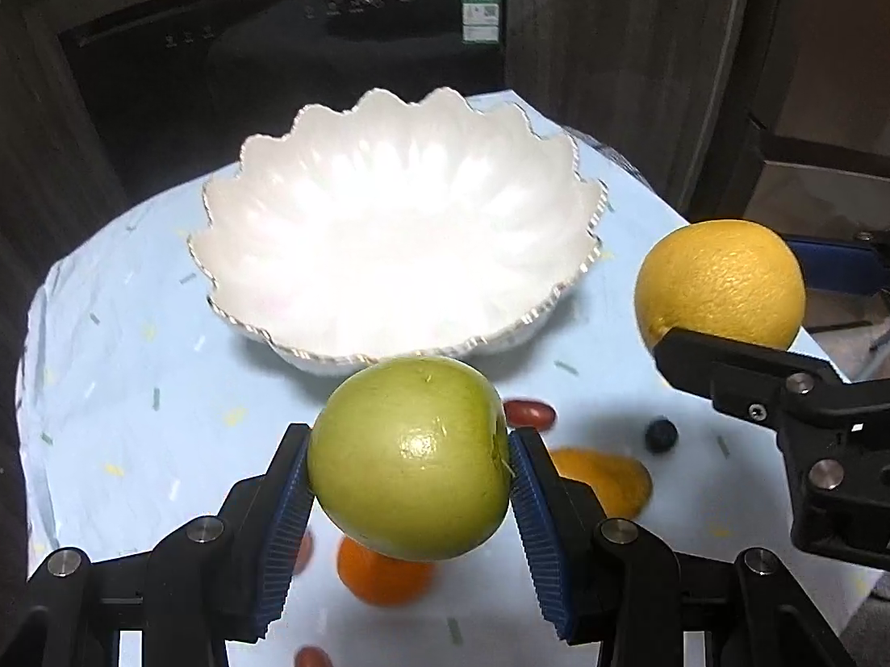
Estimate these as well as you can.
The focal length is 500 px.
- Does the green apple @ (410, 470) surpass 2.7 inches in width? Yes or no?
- no
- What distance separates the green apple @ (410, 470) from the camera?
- 3.5 inches
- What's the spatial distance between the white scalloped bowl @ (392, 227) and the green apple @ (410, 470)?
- 12.5 inches
